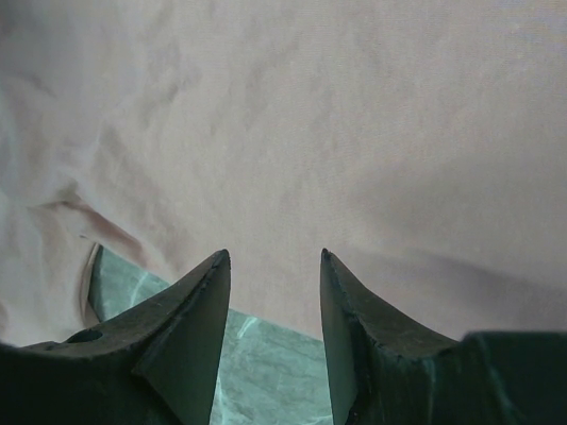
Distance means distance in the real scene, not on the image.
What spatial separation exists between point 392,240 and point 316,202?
4.0 cm

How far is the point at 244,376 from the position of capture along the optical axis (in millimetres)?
253

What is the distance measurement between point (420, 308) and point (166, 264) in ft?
0.525

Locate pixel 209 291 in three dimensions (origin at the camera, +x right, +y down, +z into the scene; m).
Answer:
(-0.020, 0.021, 0.114)

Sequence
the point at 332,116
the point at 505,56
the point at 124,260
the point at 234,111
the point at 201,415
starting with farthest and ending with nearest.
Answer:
1. the point at 124,260
2. the point at 234,111
3. the point at 332,116
4. the point at 505,56
5. the point at 201,415

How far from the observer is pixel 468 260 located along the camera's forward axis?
17.1 centimetres

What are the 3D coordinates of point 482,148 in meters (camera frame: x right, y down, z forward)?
(0.077, -0.025, 0.161)

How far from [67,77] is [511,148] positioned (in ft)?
0.903

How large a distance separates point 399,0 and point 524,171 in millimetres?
83

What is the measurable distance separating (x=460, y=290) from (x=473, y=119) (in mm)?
71

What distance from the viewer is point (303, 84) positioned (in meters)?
0.195

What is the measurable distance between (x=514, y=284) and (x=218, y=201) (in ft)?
0.496

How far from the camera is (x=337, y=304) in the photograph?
9.8cm

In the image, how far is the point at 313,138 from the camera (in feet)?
0.650

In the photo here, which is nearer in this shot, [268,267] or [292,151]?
[292,151]

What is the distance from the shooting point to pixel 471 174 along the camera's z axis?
0.165 metres

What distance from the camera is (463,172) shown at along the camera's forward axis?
0.544 ft

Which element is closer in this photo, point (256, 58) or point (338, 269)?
point (338, 269)

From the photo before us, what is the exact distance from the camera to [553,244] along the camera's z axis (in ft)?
0.505

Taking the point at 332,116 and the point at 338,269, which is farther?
the point at 332,116

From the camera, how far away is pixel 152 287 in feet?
0.929

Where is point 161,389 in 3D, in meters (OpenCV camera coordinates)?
(-0.022, 0.031, 0.074)

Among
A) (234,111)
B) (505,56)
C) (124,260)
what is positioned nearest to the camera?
(505,56)
